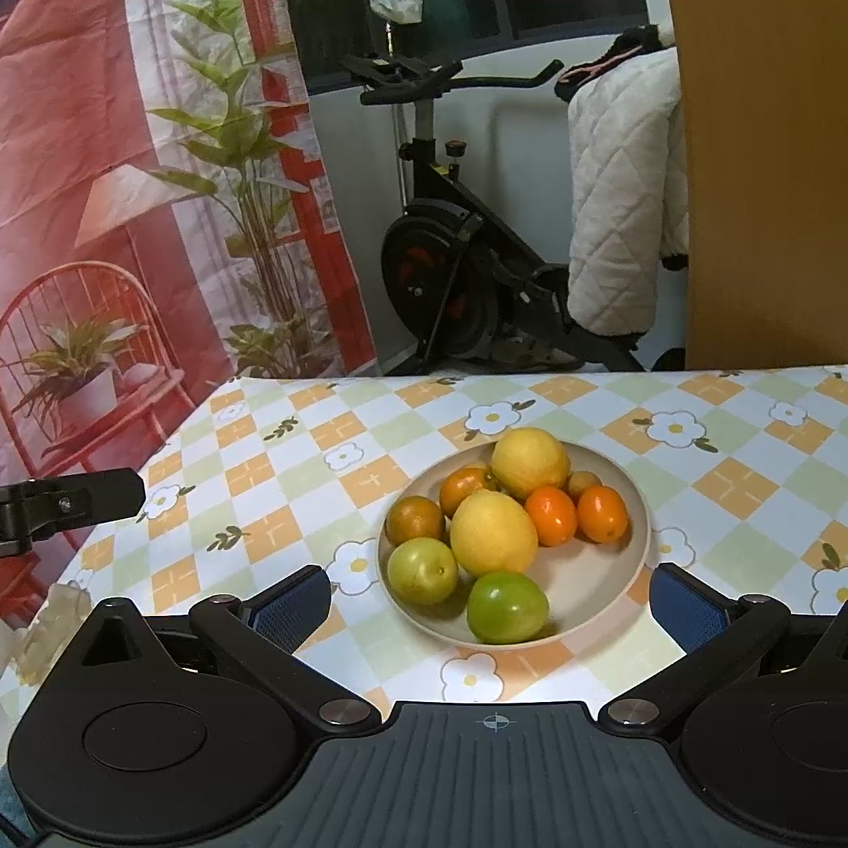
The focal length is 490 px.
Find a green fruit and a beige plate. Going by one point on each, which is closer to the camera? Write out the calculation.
Green fruit: at (507, 609), depth ~ 27.2 cm
Beige plate: at (584, 579), depth ~ 32.2 cm
Depths: 27.2 < 32.2
Closer: green fruit
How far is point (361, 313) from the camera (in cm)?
122.1
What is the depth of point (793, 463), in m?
0.367
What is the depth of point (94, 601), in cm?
36.3
